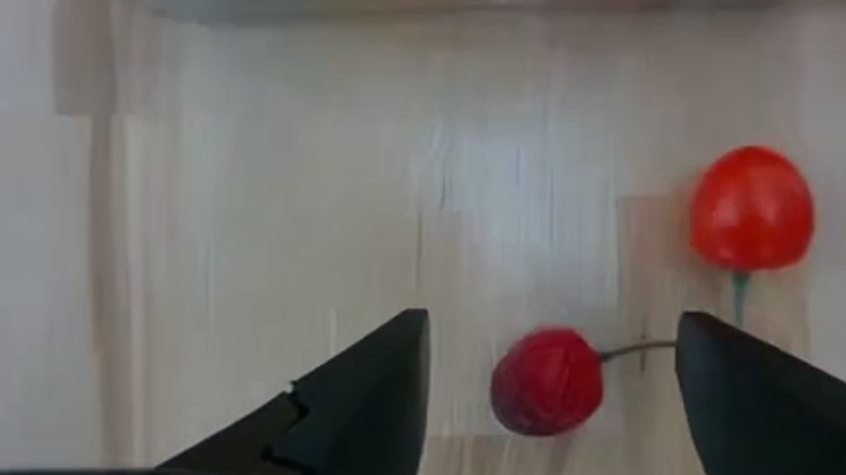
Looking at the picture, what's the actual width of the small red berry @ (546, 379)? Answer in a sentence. The real-world width of the small red berry @ (546, 379) is close to 2.0 centimeters.
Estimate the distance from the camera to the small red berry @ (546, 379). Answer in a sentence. From the look of it, the small red berry @ (546, 379) is 11.7 centimeters from the camera.
